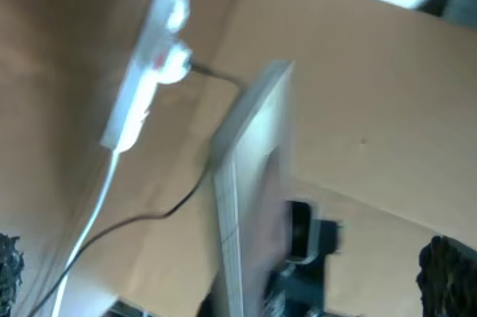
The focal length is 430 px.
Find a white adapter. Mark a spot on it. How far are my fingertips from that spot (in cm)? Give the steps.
Where the fingertips would meet: at (221, 259), depth ~ 9.5 cm
White adapter: at (159, 65), depth ~ 50.8 cm
Forward = object depth - fingertip depth = 50.8 - 9.5 = 41.3 cm
Right of the fingertips ~ -7.8 cm
Down from the fingertips ~ -8.3 cm
Distance = sqrt(forward**2 + right**2 + down**2) = sqrt(41.3**2 + (-7.8)**2 + (-8.3)**2) = 42.8 cm
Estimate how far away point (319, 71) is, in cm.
90.6
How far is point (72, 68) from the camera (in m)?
0.407
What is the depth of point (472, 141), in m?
0.833
